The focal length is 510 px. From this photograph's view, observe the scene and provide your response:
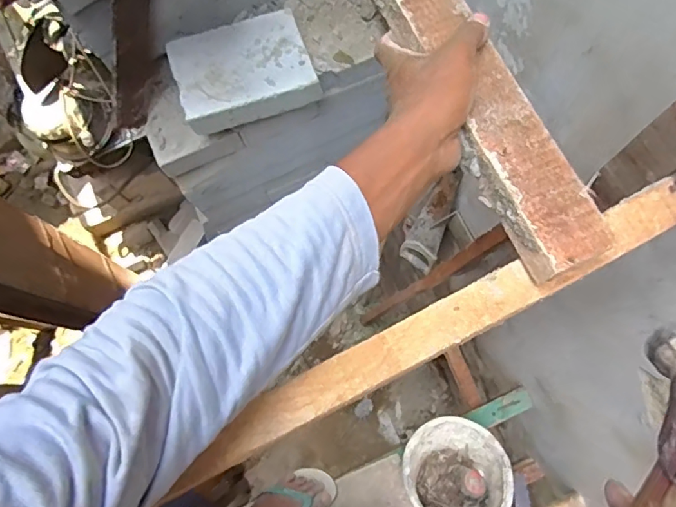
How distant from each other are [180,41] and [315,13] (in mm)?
316

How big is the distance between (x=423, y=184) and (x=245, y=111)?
0.820m

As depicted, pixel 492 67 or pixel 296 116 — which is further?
pixel 296 116

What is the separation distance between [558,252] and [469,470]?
100.2 centimetres

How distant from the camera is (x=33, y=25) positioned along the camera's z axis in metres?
1.561

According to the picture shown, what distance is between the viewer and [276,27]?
111.5cm

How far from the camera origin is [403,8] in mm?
429

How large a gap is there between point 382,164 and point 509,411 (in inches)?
45.23

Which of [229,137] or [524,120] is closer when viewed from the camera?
[524,120]

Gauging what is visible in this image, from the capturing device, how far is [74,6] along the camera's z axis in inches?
38.41

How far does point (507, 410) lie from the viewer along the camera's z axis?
131.0 centimetres

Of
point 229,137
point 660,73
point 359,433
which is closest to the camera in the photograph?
point 660,73

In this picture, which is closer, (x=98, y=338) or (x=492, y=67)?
(x=98, y=338)

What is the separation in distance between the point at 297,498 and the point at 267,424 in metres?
0.942

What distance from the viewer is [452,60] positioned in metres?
0.371

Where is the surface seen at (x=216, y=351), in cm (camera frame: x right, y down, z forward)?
(-6.6, 5.3, 28.2)

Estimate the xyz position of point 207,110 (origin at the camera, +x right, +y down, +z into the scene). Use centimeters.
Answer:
(-26.8, -29.6, 107.9)

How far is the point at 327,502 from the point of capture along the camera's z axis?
1225 millimetres

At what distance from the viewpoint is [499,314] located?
383mm

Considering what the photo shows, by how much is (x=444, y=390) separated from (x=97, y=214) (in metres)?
1.814

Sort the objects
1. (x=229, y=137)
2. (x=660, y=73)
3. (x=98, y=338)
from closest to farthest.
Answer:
(x=98, y=338) < (x=660, y=73) < (x=229, y=137)

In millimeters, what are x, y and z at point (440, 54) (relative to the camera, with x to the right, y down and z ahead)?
(76, -146, 378)

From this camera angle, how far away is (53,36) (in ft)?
5.307
